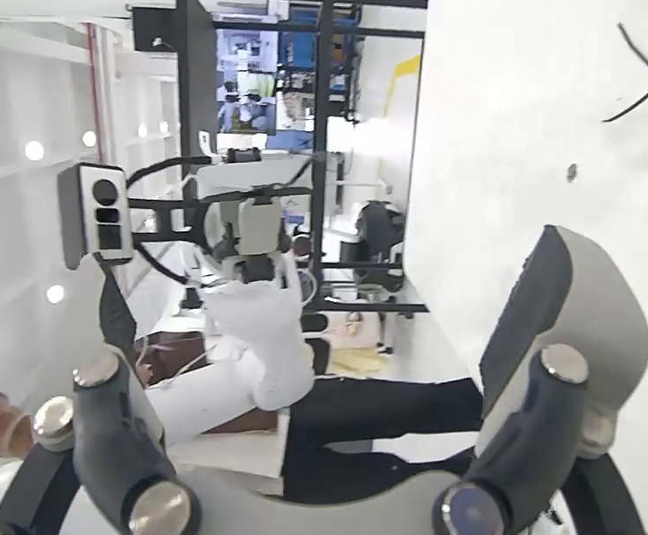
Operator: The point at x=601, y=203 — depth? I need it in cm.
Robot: Approx. 27.2 centimeters.
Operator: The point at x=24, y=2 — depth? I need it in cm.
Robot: Approx. 232.9 centimeters.
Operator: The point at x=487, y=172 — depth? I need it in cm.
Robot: Approx. 43.6 centimeters.
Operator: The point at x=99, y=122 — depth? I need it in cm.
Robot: Approx. 373.6 centimeters.
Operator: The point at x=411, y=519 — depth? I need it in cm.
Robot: Approx. 6.6 centimeters.
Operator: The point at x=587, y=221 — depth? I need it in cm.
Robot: Approx. 28.8 centimeters.
